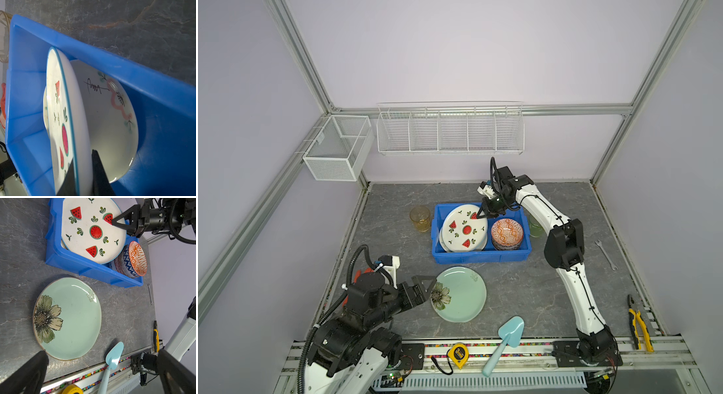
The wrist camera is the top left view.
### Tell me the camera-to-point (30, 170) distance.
19.9 cm

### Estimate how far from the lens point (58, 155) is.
16.9 cm

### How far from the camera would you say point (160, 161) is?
15.5 cm

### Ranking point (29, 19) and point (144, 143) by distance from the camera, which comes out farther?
Point (144, 143)

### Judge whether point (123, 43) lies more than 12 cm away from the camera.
Yes

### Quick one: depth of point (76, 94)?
6.9 cm

